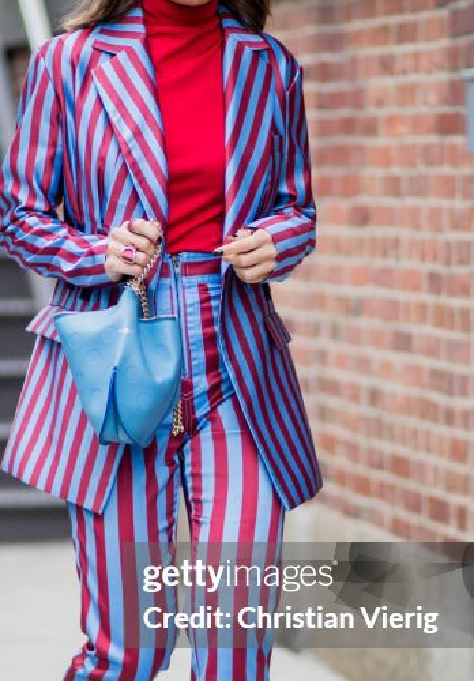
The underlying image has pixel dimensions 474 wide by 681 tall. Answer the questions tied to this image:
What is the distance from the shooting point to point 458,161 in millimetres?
5220

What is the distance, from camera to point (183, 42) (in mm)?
3532

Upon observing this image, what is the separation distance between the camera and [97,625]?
3550mm

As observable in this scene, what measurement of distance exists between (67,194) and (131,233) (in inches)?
11.2

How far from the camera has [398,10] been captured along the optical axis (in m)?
5.59

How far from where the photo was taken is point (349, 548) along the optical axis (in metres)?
5.81

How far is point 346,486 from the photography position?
5983 mm

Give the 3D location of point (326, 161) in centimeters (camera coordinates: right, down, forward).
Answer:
(26, -53, 613)

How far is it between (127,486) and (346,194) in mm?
2622

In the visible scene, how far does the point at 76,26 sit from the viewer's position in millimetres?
3576

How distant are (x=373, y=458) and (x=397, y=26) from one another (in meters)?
1.19

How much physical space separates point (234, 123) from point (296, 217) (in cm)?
19

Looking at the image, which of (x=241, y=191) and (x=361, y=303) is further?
(x=361, y=303)

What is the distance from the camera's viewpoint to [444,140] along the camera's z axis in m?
5.30

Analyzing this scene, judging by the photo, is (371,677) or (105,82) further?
(371,677)

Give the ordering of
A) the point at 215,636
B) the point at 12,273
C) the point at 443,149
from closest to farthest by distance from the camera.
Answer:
the point at 215,636 → the point at 443,149 → the point at 12,273

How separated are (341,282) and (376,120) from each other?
527 mm

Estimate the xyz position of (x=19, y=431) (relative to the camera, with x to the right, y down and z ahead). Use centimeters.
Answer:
(-38, 16, 363)

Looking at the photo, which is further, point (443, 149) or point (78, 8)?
point (443, 149)

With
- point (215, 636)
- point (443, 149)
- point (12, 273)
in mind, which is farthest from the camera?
point (12, 273)

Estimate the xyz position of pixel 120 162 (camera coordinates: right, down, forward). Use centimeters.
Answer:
(-19, -30, 345)

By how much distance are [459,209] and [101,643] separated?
6.68 ft

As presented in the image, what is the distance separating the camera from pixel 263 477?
3488 millimetres
